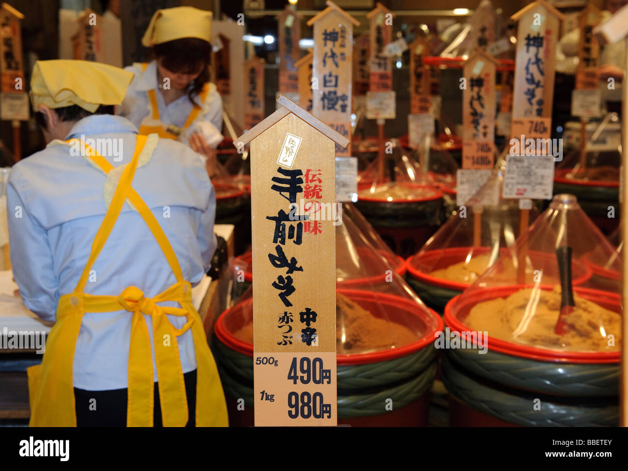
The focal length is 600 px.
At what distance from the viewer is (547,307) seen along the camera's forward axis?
2377 millimetres

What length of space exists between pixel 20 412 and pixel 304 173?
5.19 feet

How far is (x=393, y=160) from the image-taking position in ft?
16.3

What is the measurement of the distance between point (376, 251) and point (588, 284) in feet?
3.07

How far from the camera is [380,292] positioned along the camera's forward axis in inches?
99.5

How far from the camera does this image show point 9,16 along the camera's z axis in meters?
4.60

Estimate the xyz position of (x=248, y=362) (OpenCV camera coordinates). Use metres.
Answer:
(-0.22, 0.43, 2.06)

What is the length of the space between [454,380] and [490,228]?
1.50m

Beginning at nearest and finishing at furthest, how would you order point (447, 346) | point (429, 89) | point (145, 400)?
point (145, 400), point (447, 346), point (429, 89)

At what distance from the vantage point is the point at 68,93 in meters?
1.91

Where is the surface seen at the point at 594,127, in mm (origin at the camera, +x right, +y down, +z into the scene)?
(2977, -1144, 6372)

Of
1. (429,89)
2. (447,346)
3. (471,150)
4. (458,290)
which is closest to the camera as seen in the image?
(447,346)

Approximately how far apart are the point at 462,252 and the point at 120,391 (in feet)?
7.08

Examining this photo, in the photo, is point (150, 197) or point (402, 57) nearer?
point (150, 197)

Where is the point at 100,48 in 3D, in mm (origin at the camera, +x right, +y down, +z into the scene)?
(-1774, -1560, 5012)

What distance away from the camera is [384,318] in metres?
2.38

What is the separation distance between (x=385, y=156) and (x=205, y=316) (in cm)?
284

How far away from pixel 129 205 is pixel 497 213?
7.48ft

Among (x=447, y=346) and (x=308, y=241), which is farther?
(x=447, y=346)

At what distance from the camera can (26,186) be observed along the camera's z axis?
1.76 m

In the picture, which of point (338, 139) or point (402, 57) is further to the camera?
point (402, 57)

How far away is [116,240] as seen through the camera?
1.81 m

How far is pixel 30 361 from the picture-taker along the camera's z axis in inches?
85.4
